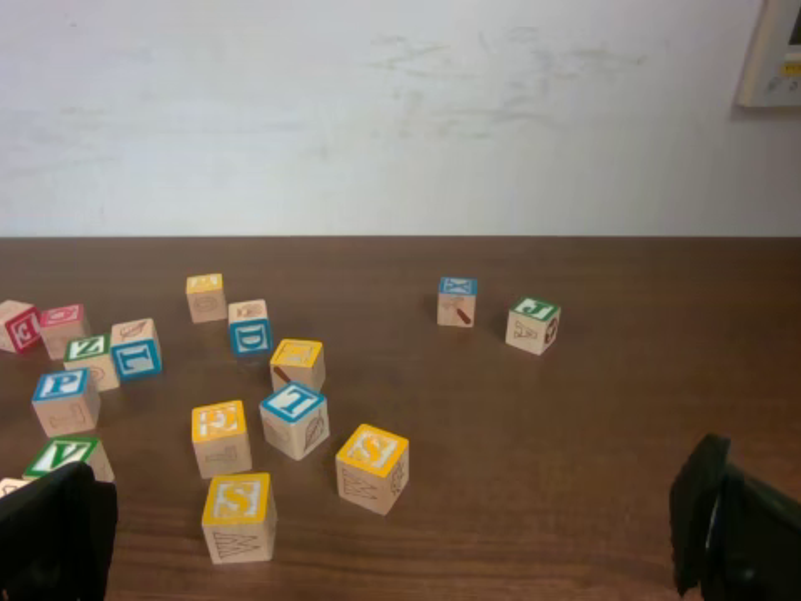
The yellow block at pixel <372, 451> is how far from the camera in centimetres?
29.3 cm.

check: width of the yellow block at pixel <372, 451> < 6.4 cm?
Yes.

